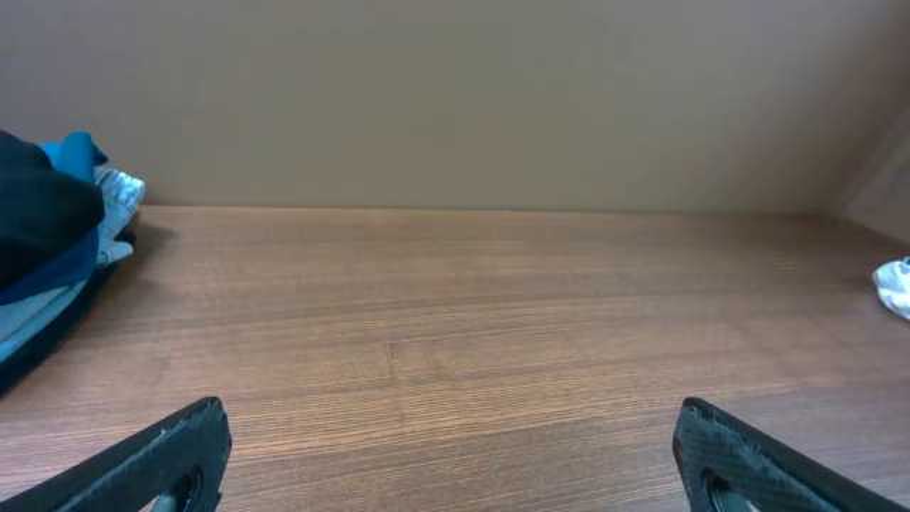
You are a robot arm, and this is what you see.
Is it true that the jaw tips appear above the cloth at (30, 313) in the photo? No.
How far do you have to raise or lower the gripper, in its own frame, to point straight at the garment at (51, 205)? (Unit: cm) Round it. Go 4 centimeters down.
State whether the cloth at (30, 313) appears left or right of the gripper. Confirmed: left.
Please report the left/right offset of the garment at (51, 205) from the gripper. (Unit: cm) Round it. Maybe 29 centimeters to the left.
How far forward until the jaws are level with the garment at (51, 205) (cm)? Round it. Around 23 centimeters forward.
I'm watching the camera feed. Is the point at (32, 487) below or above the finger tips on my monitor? In the shot, the point at (32, 487) is below the finger tips.
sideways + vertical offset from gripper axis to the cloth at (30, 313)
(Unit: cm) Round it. Shift 30 centimeters to the left and 11 centimeters down.
